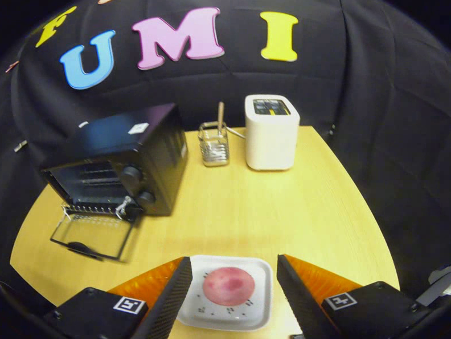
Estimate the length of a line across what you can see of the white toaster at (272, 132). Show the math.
Real size ≈ 11.9 cm
Edges: (245, 132), (298, 133)
Size in the image = √((298 - 245)² + (133 - 132)²) = 53 px
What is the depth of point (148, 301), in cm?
7.2
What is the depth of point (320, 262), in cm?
27.2
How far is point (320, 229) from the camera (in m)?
0.325
